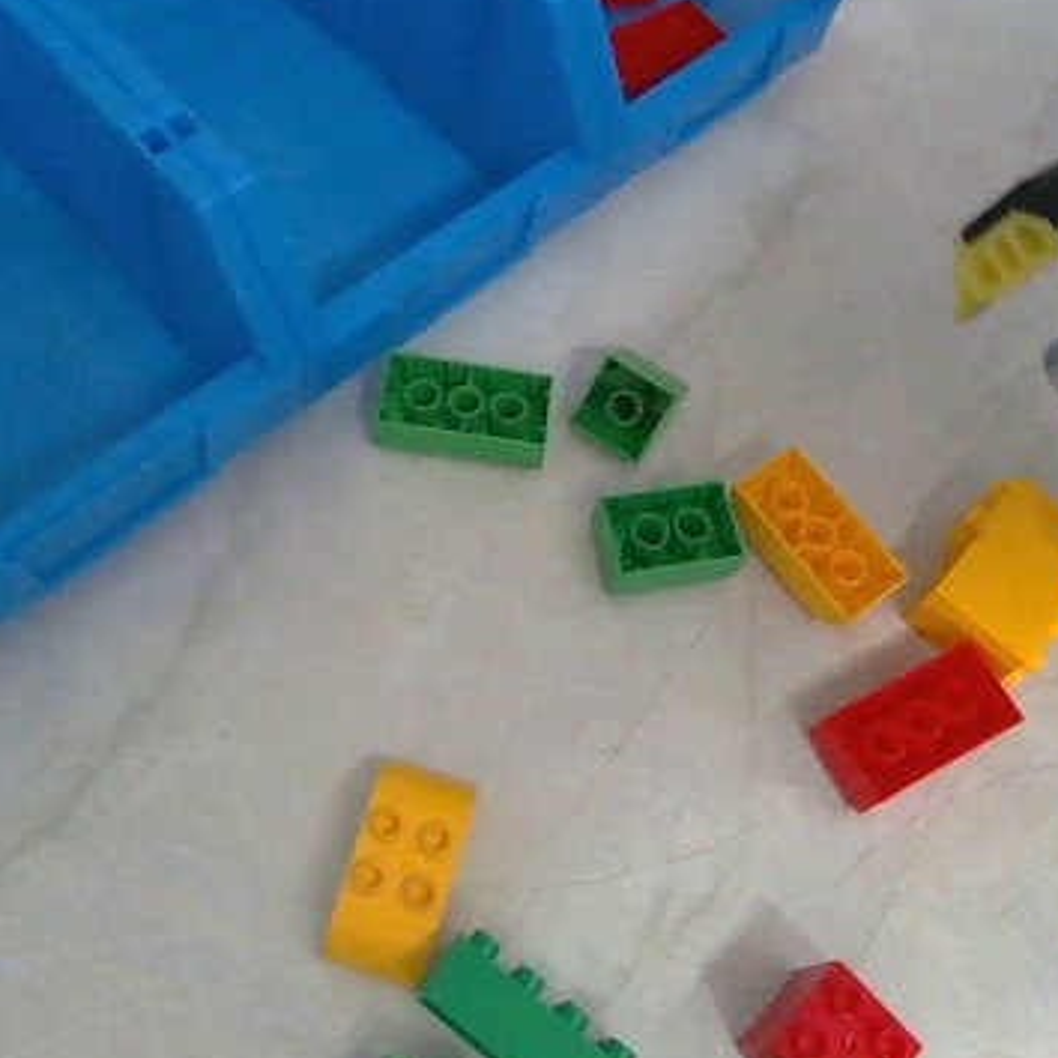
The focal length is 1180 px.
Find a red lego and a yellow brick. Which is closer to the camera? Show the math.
Red lego: at (904, 730), depth: about 39.1 cm
Yellow brick: at (393, 895), depth: about 35.1 cm
Comparison: 35.1 < 39.1
Closer to the camera: yellow brick
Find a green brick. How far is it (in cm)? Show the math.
Location: (446, 407)
Edge pixels: (383, 397), (548, 423)
Size in the image = sqrt((548 - 383)^2 + (423 - 397)^2) = 167 px
True size: about 6.3 cm
Distance from the camera = focal length * true size / size in the image = 1180 * 6.3 / 167 = 44.5 cm
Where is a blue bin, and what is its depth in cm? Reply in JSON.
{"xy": [34, 153], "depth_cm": 47.4}
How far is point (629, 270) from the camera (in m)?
0.504
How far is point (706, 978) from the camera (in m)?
0.366
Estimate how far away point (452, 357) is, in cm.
47.3
